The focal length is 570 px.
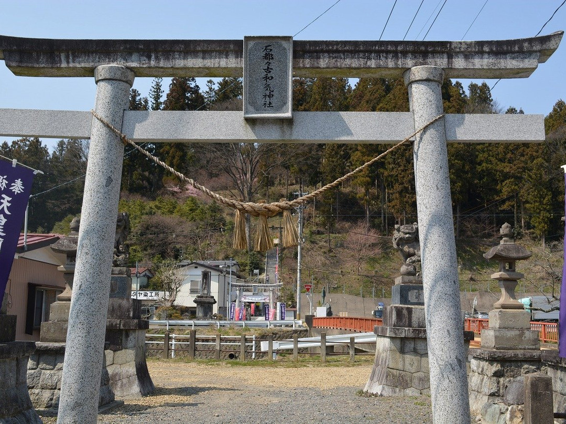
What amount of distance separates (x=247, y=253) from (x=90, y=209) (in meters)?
37.3

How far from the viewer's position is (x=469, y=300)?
34.1m

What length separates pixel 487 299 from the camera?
3447 cm

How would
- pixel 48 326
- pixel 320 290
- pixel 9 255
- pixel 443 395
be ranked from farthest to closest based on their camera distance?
pixel 320 290 > pixel 48 326 > pixel 9 255 > pixel 443 395

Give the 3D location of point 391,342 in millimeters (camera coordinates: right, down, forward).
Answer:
(2031, 2444, 10711)

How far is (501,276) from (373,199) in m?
35.0

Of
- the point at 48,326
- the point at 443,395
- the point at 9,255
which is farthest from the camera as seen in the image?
the point at 48,326

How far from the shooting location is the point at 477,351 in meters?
9.31

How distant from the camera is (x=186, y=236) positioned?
42031 millimetres

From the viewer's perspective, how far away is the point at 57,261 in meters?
19.2

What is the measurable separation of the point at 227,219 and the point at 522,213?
69.7ft

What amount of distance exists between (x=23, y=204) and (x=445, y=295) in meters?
4.64

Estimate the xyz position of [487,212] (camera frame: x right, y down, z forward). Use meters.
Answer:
(15.30, 0.02, 42.66)

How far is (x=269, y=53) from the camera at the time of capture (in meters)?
5.76

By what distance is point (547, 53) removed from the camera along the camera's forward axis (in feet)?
18.6

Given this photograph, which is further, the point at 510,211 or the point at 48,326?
the point at 510,211

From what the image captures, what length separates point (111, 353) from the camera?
1102 cm

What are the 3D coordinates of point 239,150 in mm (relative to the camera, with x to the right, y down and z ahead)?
(-2867, -4084, 37844)

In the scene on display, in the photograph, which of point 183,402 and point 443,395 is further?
point 183,402

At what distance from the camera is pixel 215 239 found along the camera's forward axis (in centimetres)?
4266

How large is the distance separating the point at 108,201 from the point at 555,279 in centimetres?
2419

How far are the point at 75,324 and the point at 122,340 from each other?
5.96 metres

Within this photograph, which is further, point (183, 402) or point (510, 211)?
point (510, 211)
